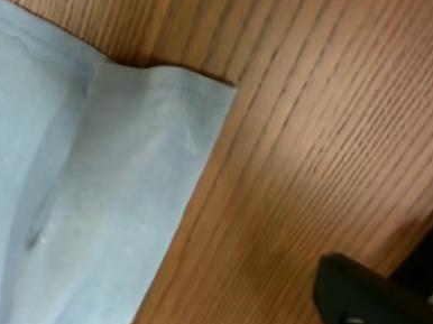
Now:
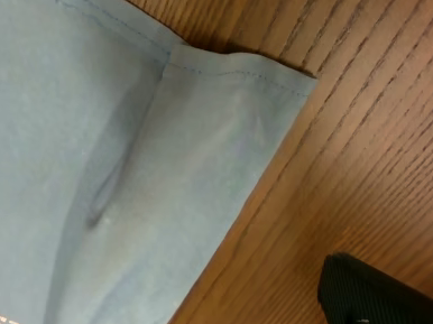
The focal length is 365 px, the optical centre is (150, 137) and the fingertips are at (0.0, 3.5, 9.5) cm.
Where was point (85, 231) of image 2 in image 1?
[25, 252]
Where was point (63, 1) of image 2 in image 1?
out of view
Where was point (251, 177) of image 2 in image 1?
[187, 185]
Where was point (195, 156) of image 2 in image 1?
[130, 169]
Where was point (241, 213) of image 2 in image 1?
[182, 221]
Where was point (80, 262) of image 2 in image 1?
[23, 284]
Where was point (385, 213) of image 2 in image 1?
[315, 210]
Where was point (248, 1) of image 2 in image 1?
[165, 18]
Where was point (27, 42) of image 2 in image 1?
out of view
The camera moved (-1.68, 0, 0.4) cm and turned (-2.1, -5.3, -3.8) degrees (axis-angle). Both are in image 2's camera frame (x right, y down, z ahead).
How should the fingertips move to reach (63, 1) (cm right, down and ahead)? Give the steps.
In image 1: out of view, so can't triangulate
Depth ≈ 16.6 cm
Right of the camera = (x - centre x) * depth / focal length = (63 - 150) * 16.6 / 365 = -4.0 cm
Down from the camera = (y - centre y) * depth / focal length = (1 - 137) * 16.6 / 365 = -6.2 cm
Offset = (right, down, depth) - fingertips = (-4.0, -6.2, 16.6) - (0.0, 3.5, 9.5) = (-4.0, -9.7, 7.1) cm
Would closing now pinch that exact spot? no
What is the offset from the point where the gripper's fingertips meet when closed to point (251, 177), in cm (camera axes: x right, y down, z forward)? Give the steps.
In image 1: (187, 185)
Lens distortion: small
Without the rotation = (187, 185) rotated by (2.1, 5.3, 3.8) degrees = (218, 175)
Parallax in x = 218 - 251 = -33 px
Pixels from centre = 218 - 150 = 68 px
Depth = (focal length * move right - pixels from centre * move ahead) / parallax = (365 * (-1.68) - 68 * 0.4) / (-33) = (-613.2 - 27.2) / (-33) = -640.4 / (-33) = 19.4 cm
Right of the camera = (x - centre x) * depth / focal length = (251 - 150) * 19.4 / 365 = 5.4 cm
Down from the camera = (y - centre y) * depth / focal length = (177 - 137) * 19.4 / 365 = 2.1 cm
Offset = (right, down, depth) - fingertips = (5.4, 2.1, 19.4) - (0.0, 3.5, 9.5) = (5.4, -1.4, 9.9) cm
Would closing now pinch that exact spot? no
